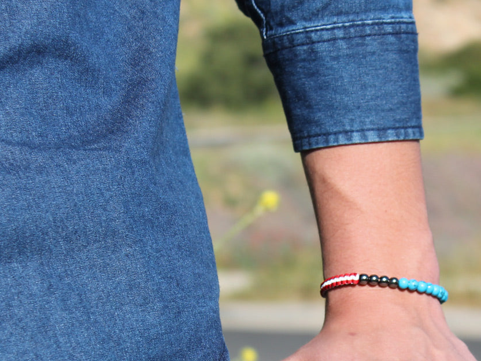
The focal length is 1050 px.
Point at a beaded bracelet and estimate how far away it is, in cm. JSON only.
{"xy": [383, 282], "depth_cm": 61.1}
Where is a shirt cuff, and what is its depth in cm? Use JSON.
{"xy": [348, 83], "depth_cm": 62.3}
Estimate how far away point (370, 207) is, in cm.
61.9
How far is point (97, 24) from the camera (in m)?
0.55
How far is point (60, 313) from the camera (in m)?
0.52
